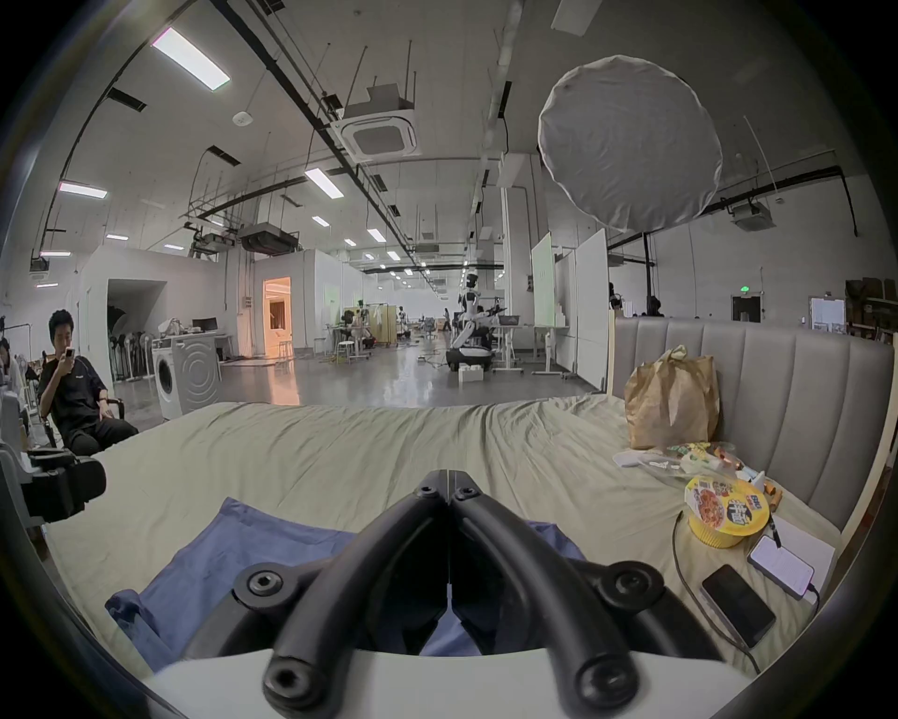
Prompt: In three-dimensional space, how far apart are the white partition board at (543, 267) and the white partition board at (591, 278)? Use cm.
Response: 139.6

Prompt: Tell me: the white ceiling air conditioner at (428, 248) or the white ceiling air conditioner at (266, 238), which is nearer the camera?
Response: white ceiling air conditioner at (266, 238)

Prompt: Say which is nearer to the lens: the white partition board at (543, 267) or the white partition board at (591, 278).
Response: white partition board at (591, 278)

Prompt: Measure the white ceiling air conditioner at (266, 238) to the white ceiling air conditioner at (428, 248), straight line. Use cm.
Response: 450.9

